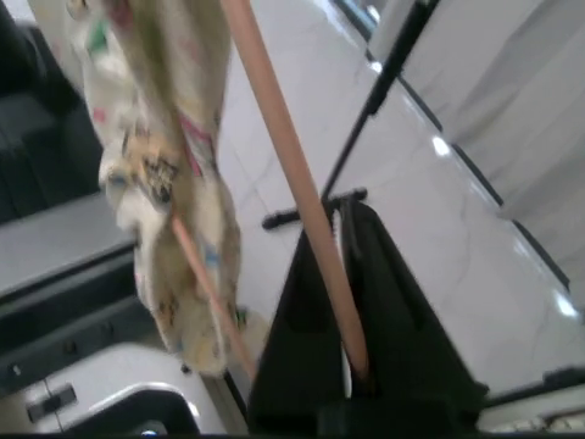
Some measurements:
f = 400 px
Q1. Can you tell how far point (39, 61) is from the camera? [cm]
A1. Around 34.9 cm.

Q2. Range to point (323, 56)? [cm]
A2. Estimated at 178.4 cm.

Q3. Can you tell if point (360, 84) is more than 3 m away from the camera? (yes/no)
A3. no

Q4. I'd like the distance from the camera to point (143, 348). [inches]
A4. 11.1 in or so.

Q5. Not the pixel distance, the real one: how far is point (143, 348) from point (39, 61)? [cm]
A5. Estimated: 26.6 cm.

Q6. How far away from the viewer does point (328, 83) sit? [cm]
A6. 170.0 cm, roughly.

